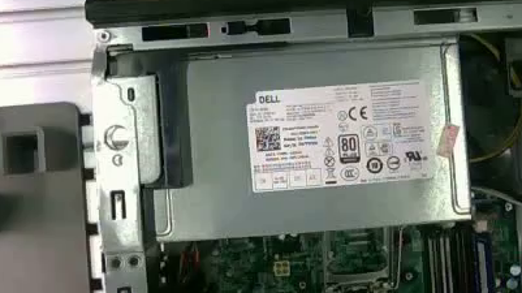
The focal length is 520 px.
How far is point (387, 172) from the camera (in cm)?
22.0
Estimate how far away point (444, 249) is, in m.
0.36
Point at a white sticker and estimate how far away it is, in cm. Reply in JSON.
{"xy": [333, 136], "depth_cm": 22.0}
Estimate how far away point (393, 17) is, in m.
0.21
